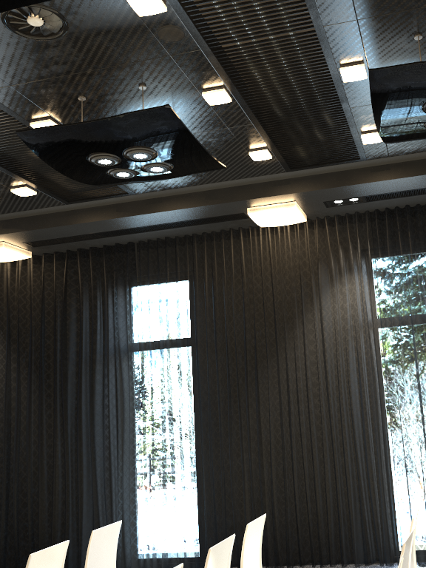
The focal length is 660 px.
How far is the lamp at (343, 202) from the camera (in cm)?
656.8
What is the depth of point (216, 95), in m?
4.478
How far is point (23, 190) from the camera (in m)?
5.978
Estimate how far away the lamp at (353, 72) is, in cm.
431.7
